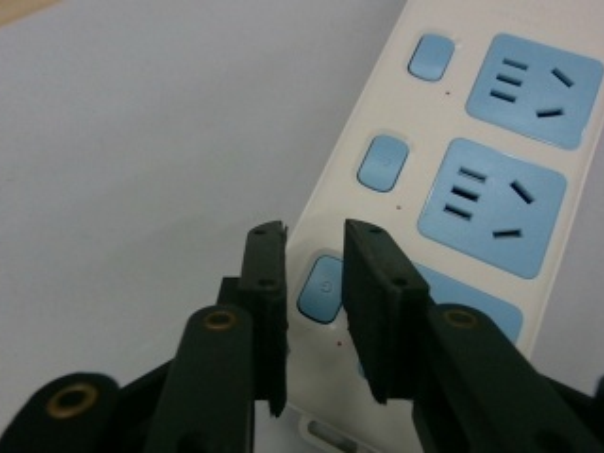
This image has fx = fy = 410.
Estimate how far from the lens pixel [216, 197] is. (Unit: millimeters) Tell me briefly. Along the camera's viewing axis, pixel [216, 197] is 155mm out.
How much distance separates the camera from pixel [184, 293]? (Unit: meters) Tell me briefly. Seen from the camera, pixel [184, 293] lies at a depth of 0.144m.
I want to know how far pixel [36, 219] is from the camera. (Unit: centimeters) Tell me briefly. In this image, the depth of pixel [36, 219] is roughly 15.5cm.
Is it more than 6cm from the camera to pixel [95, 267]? yep
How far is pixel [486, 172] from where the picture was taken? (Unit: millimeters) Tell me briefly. The z-distance from the camera to pixel [486, 172] is 122mm.
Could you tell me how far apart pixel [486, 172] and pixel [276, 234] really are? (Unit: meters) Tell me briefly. distance from pixel [486, 172] to pixel [276, 234] is roughly 0.065m
